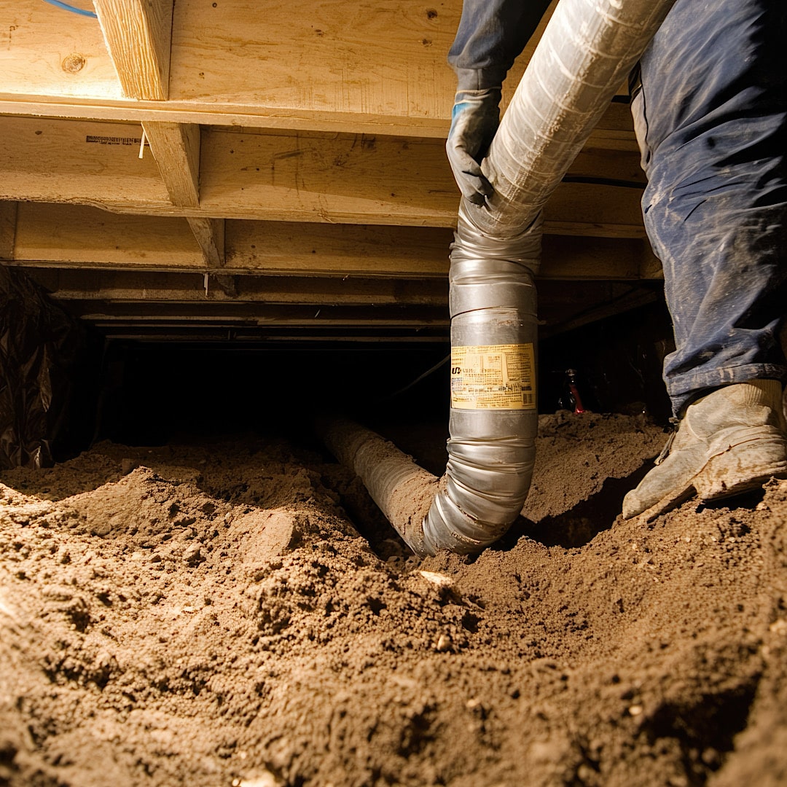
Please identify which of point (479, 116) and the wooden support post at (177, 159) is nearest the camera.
Point (479, 116)
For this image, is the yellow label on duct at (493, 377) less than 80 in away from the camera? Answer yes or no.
Yes
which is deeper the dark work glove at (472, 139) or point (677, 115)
The dark work glove at (472, 139)
